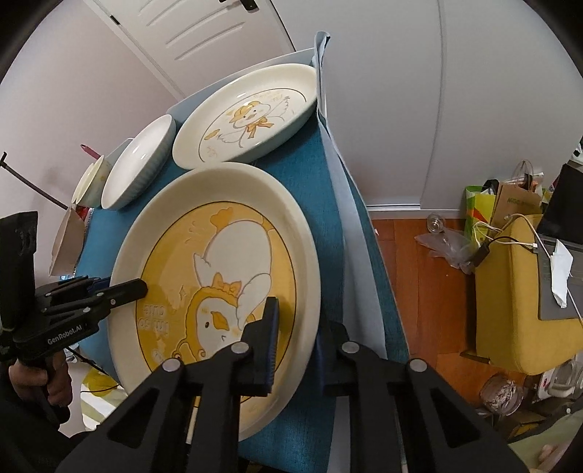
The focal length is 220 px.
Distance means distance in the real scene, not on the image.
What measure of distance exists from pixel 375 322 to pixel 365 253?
2.9 centimetres

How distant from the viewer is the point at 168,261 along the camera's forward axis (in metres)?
0.163

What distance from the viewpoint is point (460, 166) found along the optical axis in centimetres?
47.5

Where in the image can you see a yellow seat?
(517,291)

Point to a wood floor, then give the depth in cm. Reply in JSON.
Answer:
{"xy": [419, 262], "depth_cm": 71.7}

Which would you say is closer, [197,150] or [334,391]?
[334,391]

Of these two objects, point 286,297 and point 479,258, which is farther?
point 479,258

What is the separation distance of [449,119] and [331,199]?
0.479 metres

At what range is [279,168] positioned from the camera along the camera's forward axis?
0.562 feet

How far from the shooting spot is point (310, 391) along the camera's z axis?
0.348 feet

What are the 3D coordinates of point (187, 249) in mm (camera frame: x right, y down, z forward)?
(-81, 1, 159)

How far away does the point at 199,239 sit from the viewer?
0.517 ft

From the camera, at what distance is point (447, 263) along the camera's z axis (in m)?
0.675

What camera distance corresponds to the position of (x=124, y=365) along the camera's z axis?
12.2cm

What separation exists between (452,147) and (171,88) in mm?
1448

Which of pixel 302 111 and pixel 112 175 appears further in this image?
pixel 112 175

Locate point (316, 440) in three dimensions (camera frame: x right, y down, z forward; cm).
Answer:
(1.5, 11.1, 9.4)

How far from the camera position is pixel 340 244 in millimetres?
134

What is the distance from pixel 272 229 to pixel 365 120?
0.463 m
